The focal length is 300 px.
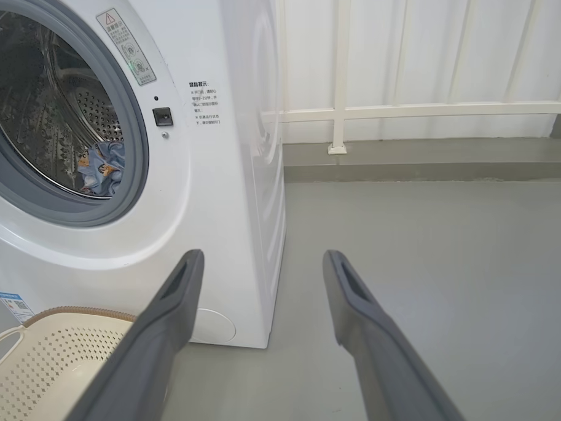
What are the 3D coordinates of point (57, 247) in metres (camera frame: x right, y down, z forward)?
(-0.399, 0.067, 0.500)

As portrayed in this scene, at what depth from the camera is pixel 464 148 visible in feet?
3.849

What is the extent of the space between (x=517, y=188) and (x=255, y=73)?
1008 mm

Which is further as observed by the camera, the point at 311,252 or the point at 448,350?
the point at 311,252

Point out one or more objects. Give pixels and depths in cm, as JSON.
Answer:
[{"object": "white railing", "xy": [443, 109], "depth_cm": 110.4}]

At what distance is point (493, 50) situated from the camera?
1.050 meters

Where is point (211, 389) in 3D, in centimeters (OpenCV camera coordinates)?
(-12.5, 32.4, 53.1)

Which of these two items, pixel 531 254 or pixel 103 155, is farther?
pixel 531 254

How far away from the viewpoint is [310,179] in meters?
1.150

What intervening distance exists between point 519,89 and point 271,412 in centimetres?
131.1

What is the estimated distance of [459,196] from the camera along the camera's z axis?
1011mm

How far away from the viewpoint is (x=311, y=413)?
0.493 meters

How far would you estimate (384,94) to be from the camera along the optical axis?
3.722ft

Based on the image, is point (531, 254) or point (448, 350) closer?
point (448, 350)

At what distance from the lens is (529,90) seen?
1.116 m

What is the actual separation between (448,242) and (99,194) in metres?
0.846

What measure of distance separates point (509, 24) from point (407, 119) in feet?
1.372

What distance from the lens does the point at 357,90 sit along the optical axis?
1.130 metres
